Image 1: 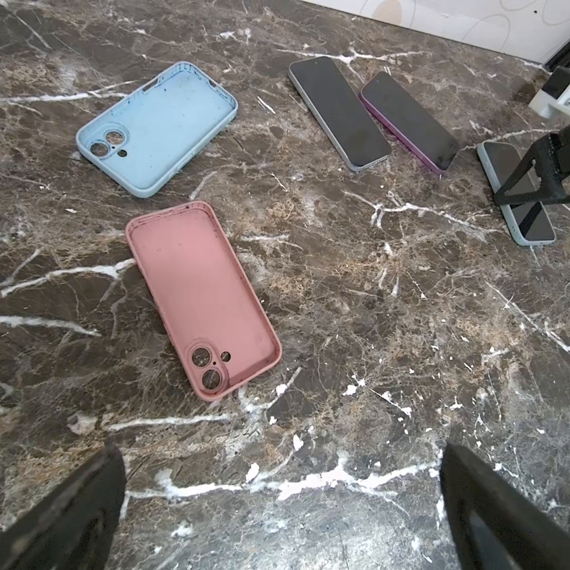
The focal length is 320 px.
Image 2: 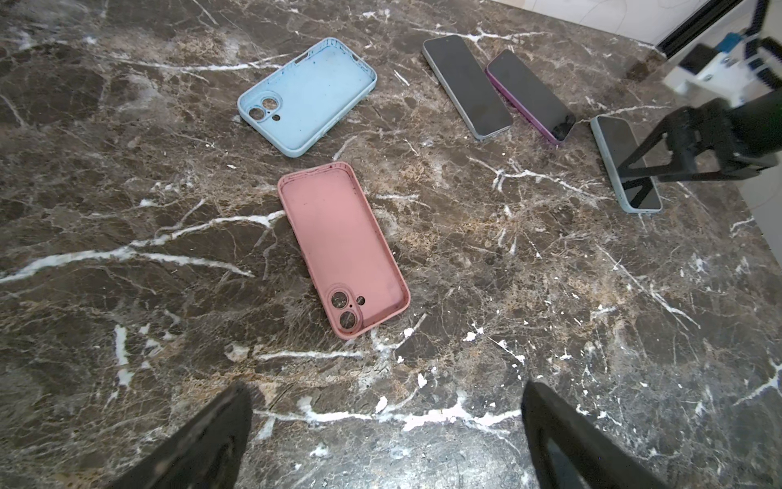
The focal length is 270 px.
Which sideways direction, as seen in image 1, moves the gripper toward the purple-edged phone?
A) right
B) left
A
